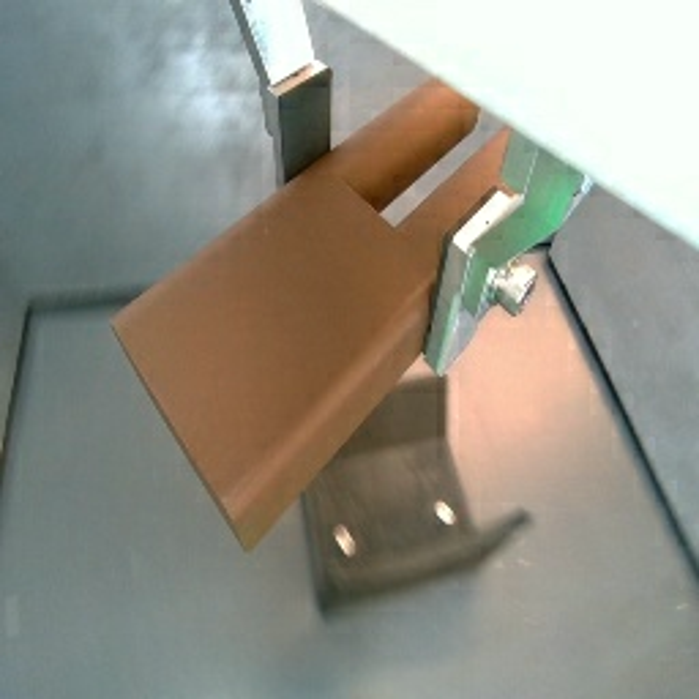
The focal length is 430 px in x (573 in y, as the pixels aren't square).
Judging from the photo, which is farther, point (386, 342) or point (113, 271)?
point (113, 271)

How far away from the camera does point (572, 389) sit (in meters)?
0.388

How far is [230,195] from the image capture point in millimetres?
378

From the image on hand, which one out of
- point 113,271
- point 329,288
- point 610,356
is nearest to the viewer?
point 329,288

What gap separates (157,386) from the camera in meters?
0.114

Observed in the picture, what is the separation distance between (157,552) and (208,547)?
0.112ft

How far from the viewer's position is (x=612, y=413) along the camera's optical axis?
0.381m

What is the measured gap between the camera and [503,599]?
11.82 inches

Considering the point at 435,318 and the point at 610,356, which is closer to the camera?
the point at 435,318

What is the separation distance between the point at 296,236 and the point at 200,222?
26.3 cm

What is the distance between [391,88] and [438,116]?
242 mm

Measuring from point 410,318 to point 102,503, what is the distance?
26.6 cm

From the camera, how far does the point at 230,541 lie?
296mm

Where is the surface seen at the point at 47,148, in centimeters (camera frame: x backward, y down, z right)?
(-34.0, -12.3, -23.6)

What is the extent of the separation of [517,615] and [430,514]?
0.255ft

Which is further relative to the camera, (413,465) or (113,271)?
(113,271)

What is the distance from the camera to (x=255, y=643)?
0.271m

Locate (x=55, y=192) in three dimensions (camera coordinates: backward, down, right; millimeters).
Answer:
(-345, -98, -233)

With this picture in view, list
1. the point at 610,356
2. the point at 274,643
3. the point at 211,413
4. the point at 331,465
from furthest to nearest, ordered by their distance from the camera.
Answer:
the point at 610,356 → the point at 331,465 → the point at 274,643 → the point at 211,413

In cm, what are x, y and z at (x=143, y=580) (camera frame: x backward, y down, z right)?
(-27.9, 11.2, -13.0)

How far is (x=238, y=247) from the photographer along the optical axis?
0.454ft

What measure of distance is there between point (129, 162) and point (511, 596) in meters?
0.393

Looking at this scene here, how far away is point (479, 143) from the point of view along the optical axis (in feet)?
1.406
